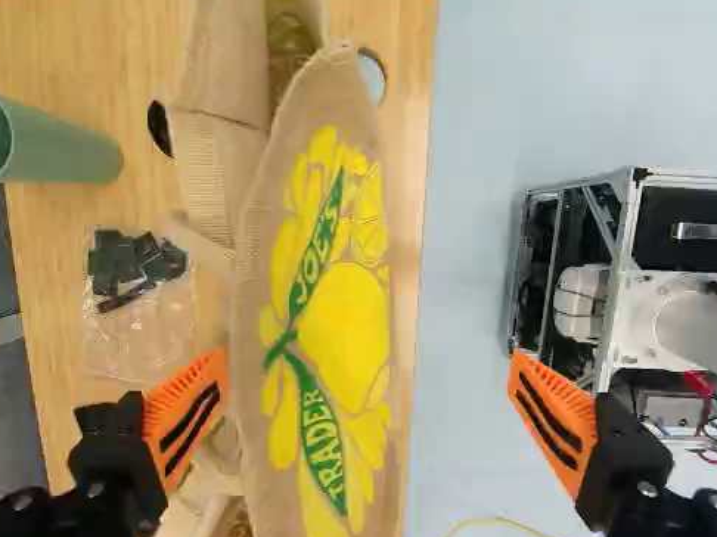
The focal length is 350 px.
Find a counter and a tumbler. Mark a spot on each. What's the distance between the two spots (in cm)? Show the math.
Counter: at (83, 50), depth ≈ 45.3 cm
Tumbler: at (59, 145), depth ≈ 37.1 cm
Difference across the image ≈ 16.4 cm
Depth difference = 45.3 − 37.1 = 8.2 cm
Distance = √(difference across the image² + depth difference²) = √(16.4² + 8.2²) = 18.3 cm
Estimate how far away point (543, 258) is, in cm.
104.0
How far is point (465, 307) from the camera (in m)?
1.204
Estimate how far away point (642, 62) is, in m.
1.052
